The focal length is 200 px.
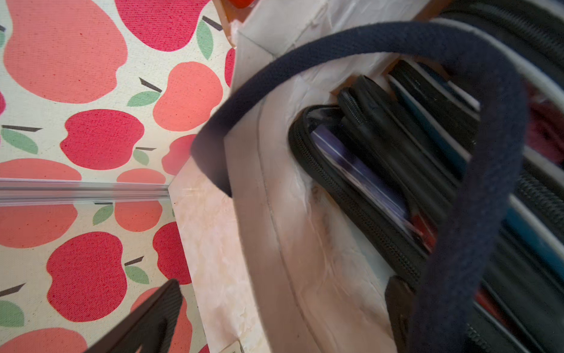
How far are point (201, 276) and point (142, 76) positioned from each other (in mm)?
444

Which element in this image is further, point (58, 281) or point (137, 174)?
point (137, 174)

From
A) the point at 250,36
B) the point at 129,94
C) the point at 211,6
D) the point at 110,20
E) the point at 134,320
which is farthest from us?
the point at 129,94

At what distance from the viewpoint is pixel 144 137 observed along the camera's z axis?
498 millimetres

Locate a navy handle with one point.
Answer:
(355,48)

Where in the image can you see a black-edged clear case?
[355,182]

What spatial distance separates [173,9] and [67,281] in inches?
21.44

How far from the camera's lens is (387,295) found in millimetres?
96

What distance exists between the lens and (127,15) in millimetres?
313

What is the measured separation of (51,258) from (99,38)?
43.1 centimetres

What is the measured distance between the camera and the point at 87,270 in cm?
45.4

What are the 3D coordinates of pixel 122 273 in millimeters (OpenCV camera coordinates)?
(-388, 220, 495)

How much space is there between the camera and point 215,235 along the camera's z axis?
494 millimetres

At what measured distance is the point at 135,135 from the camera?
0.480m

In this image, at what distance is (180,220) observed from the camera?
590 mm

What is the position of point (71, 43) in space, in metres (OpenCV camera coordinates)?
(-0.327, -0.194, 0.308)

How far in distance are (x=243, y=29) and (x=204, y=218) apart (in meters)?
0.484

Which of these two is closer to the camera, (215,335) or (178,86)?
(178,86)

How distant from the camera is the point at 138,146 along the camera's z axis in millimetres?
510
